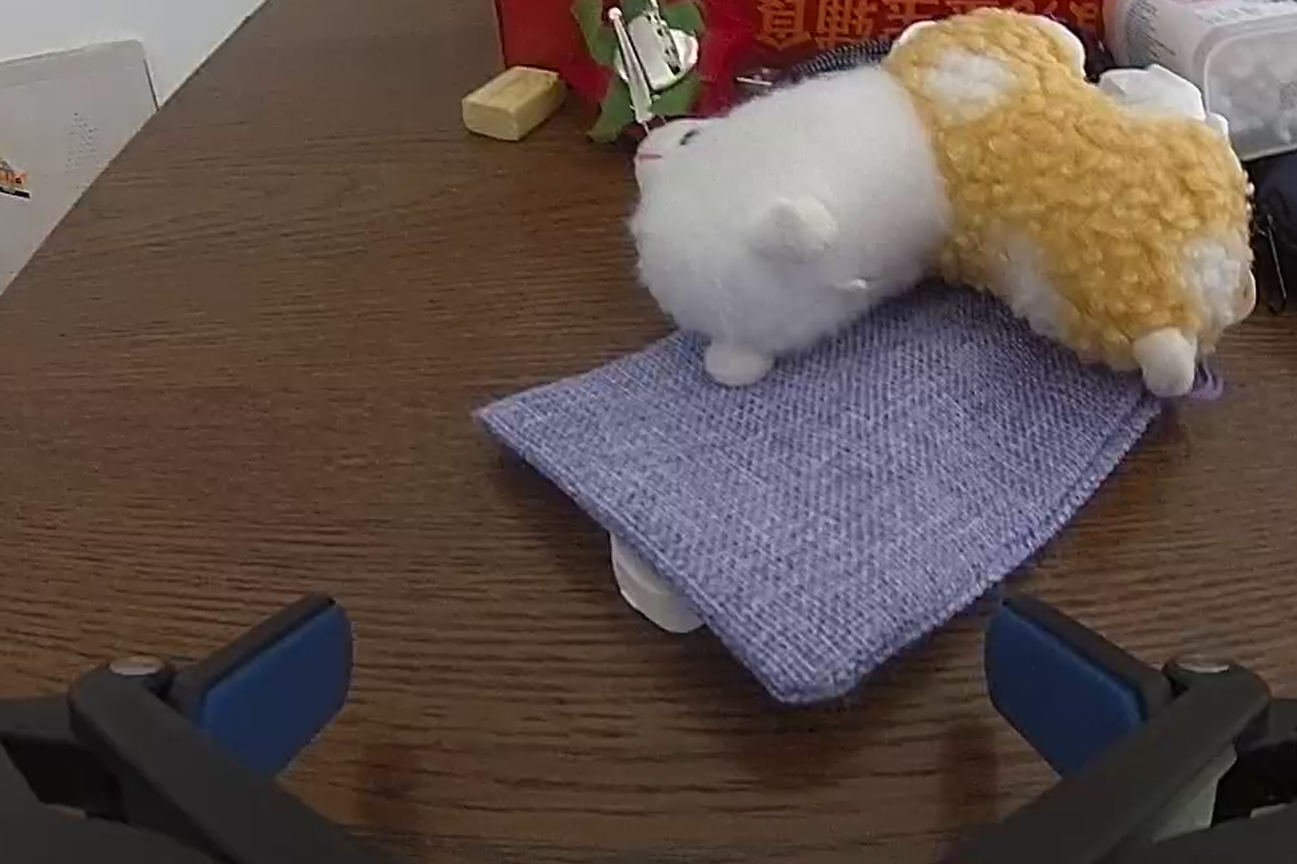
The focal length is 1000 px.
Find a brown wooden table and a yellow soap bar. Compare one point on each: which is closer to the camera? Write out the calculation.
Brown wooden table: pixel (211, 294), depth: about 26.1 cm
Yellow soap bar: pixel (515, 103), depth: about 31.4 cm
Comparison: 26.1 < 31.4
Closer to the camera: brown wooden table
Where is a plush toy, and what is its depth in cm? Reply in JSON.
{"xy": [947, 201], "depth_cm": 20.7}
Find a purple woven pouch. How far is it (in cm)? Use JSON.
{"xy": [813, 482], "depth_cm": 18.9}
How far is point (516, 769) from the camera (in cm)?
15.4
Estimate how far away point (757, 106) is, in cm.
21.6
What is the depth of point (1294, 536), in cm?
18.2
